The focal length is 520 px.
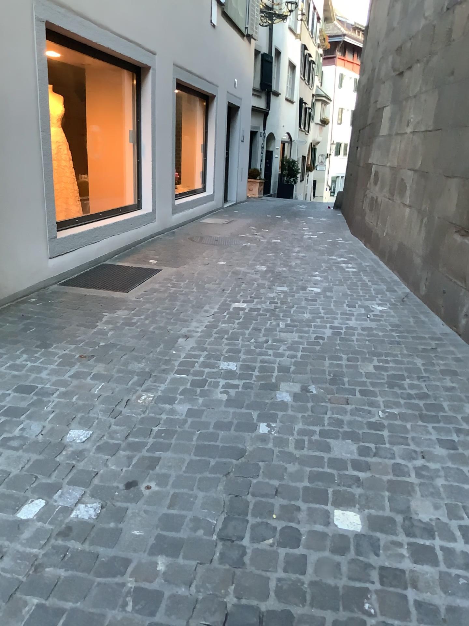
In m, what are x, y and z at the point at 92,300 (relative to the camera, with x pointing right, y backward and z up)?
(-1.11, -4.09, 0.04)

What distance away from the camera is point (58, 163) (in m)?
4.33

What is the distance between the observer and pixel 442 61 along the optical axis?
173 inches

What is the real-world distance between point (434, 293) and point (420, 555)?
2791 mm

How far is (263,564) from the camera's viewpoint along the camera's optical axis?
159cm

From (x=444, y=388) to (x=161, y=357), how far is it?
159 cm

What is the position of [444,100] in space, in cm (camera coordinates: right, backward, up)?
(174, -428, 170)

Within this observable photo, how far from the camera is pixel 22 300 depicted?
4004mm

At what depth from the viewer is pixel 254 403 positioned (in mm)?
2584

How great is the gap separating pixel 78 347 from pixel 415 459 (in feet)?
6.68

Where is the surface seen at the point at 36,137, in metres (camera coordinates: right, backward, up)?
(-1.47, -3.87, 1.26)

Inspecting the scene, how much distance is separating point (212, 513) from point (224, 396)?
35.1 inches

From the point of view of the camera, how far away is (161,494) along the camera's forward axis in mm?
1911

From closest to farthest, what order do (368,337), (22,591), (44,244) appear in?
1. (22,591)
2. (368,337)
3. (44,244)

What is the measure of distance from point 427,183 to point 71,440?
3673mm

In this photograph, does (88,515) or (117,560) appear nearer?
(117,560)

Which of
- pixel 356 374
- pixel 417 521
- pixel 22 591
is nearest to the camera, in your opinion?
pixel 22 591

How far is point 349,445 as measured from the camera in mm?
2217

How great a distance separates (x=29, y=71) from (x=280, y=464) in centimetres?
335

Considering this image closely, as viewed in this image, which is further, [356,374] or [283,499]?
[356,374]

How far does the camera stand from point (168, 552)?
1635mm

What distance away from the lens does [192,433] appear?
2324 millimetres

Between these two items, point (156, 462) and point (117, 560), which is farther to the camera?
point (156, 462)
